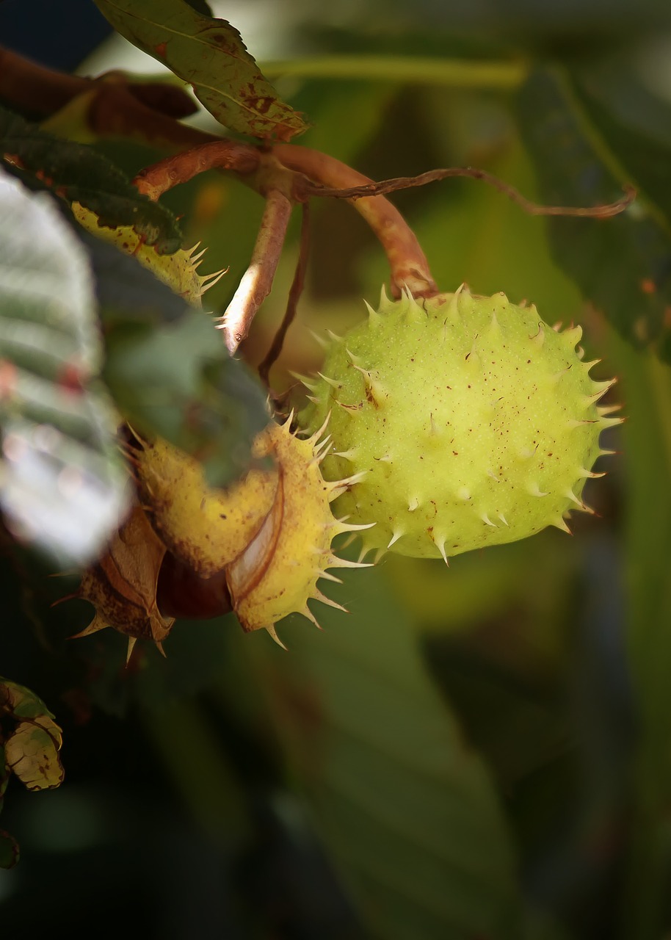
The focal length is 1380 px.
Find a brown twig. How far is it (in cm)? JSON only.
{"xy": [485, 178], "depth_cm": 23.8}
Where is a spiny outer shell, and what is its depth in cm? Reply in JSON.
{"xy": [459, 423], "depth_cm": 21.8}
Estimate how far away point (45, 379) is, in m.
0.172
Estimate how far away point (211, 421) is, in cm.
17.7
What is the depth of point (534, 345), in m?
0.225
